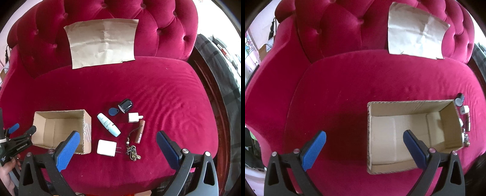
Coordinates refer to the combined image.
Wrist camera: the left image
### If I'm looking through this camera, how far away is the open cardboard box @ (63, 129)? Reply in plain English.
From the viewpoint of this photo, the open cardboard box @ (63, 129) is 10.8 in away.

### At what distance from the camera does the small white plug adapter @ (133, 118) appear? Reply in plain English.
The estimated depth of the small white plug adapter @ (133, 118) from the camera is 10.6 in.

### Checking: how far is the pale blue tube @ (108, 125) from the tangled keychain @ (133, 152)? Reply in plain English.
The pale blue tube @ (108, 125) and the tangled keychain @ (133, 152) sit about 4.4 in from each other.

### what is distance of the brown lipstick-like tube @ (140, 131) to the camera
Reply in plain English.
In this image, the depth of the brown lipstick-like tube @ (140, 131) is roughly 10.4 in.

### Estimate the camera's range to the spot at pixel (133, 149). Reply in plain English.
The distance between the lens and the spot at pixel (133, 149) is 9.8 in.

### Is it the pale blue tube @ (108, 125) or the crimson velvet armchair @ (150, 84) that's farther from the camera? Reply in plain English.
Ranking the pale blue tube @ (108, 125) and the crimson velvet armchair @ (150, 84) by depth, the farther comes out as the crimson velvet armchair.

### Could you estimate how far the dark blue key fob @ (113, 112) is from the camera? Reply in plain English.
The depth at the dark blue key fob @ (113, 112) is 11.9 in.

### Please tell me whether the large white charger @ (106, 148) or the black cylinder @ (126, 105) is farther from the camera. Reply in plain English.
In this photo, of the large white charger @ (106, 148) and the black cylinder @ (126, 105), the more distant one is the black cylinder.

